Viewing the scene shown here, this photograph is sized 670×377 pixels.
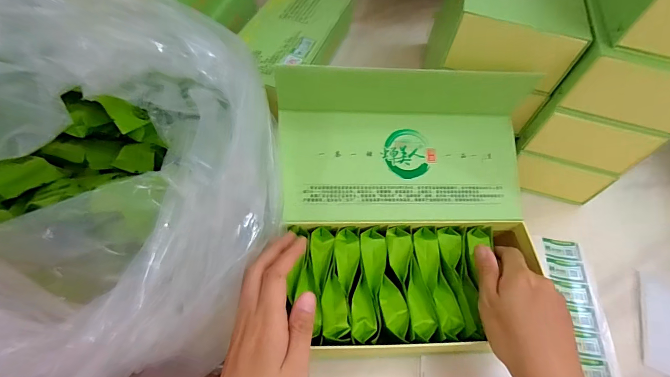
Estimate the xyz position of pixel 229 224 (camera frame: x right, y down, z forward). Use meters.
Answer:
(-0.081, 0.028, 0.266)

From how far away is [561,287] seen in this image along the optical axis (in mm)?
391

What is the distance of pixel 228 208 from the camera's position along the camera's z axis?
26.8cm

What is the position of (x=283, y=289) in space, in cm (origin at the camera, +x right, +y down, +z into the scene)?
(-3.9, 7.7, 26.4)

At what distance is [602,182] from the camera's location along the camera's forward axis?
1.390 ft

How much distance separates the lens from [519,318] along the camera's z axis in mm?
269

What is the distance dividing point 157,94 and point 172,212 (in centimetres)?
9.9

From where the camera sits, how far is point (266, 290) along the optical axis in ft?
0.865

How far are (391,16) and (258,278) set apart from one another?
1.914 feet

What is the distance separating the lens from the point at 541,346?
0.254 meters

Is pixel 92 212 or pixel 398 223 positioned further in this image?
pixel 398 223

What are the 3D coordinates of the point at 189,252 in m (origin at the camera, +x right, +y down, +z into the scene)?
(-0.109, 0.048, 0.259)

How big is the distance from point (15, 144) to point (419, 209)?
1.236 ft

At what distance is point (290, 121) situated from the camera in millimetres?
361

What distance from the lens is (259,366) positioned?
23.8 centimetres

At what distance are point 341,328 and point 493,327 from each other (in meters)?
0.125

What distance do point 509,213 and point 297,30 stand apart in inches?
15.11

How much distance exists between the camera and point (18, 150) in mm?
253

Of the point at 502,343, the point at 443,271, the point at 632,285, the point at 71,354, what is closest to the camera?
the point at 71,354

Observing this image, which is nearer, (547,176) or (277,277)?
(277,277)

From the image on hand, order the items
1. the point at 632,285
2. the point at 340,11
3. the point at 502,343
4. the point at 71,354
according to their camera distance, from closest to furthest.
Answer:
the point at 71,354 < the point at 502,343 < the point at 632,285 < the point at 340,11

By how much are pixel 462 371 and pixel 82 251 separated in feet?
1.184
